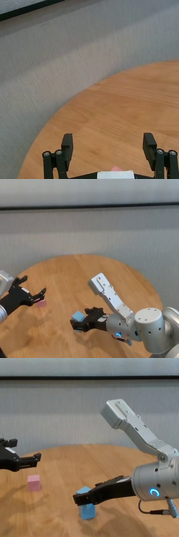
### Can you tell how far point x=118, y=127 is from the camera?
35.6 cm

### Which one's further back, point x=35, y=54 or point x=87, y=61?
Point x=87, y=61

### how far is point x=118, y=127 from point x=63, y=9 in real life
30.0 cm

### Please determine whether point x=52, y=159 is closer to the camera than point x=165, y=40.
Yes

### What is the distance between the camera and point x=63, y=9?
42.9 cm

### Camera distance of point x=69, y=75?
48.9 cm

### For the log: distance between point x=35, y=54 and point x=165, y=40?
48.6 cm

